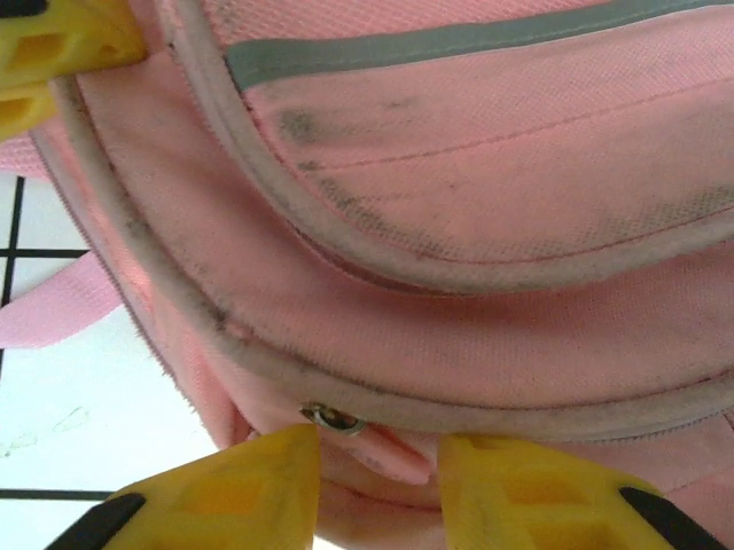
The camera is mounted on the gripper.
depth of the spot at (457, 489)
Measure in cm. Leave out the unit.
7.4
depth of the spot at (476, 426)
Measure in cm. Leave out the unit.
7.7
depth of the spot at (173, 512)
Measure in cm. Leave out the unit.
6.1
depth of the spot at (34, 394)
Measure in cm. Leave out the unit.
18.9
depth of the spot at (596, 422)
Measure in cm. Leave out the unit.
7.8
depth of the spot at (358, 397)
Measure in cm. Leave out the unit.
7.6
